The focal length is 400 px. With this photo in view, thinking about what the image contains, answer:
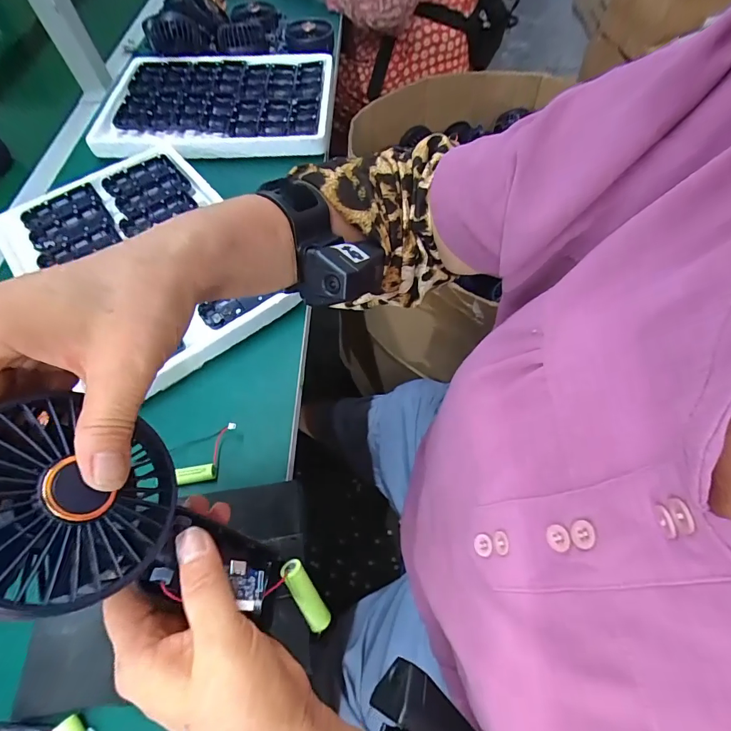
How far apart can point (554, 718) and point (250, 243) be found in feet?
0.864

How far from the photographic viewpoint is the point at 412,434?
65.4 cm

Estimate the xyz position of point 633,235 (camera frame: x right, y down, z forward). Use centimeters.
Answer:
(12.5, -6.1, 18.7)

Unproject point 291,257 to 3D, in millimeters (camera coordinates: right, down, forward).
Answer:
(-46, -67, 247)

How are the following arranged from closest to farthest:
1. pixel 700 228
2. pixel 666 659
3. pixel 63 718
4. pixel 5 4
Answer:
pixel 666 659 → pixel 700 228 → pixel 63 718 → pixel 5 4

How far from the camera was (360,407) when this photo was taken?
0.785 metres

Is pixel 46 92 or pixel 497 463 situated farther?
pixel 46 92

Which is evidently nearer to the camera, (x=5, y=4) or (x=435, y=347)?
(x=435, y=347)

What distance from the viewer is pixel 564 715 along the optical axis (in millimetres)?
167

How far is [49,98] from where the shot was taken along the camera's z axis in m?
1.084

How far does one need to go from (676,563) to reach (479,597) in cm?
10.8

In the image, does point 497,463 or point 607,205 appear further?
point 497,463

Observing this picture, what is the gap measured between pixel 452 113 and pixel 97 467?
924 mm

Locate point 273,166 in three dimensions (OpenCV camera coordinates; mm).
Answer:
(-137, -294, 592)

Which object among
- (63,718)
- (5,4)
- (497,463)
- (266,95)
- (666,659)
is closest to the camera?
(666,659)

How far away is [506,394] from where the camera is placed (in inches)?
9.26

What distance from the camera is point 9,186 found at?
640 mm

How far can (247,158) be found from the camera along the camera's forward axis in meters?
0.578

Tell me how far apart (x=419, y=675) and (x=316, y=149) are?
60.8cm

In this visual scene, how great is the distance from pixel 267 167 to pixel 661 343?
0.573 metres

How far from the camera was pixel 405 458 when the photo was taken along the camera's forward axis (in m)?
0.651

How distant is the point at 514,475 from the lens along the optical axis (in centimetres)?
22.7

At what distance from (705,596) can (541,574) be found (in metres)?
0.069
